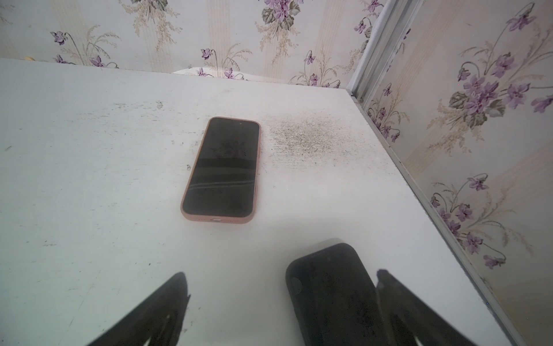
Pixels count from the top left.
Query: right shift needed to reach the pink-cased phone? Return a boolean.
Result: false
Query: how much further does the gripper need to advance to be level with the pink-cased phone
Give it in mm. A rough figure will do.
Result: 89 mm
